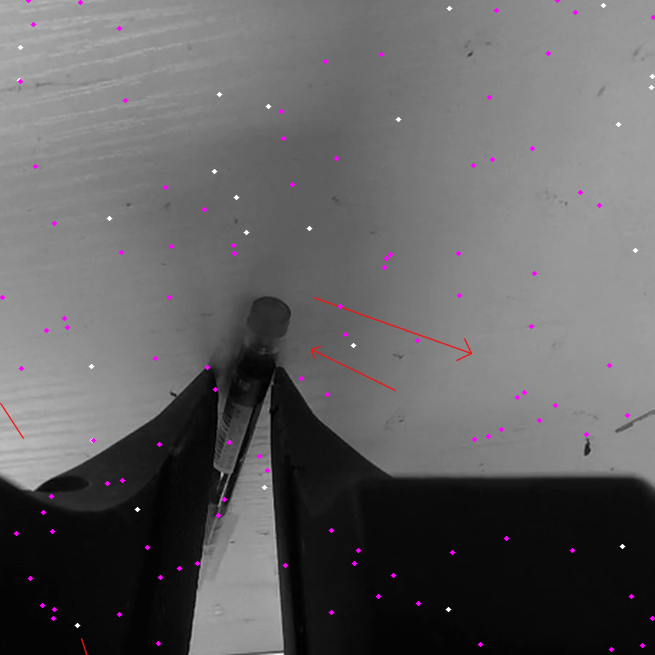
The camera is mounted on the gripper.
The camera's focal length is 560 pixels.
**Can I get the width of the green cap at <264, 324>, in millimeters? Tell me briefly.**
To fit around the green cap at <264, 324>, the fingers should spread 10 mm.

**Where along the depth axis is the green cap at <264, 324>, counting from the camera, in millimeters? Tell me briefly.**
The z-distance from the camera to the green cap at <264, 324> is 132 mm.

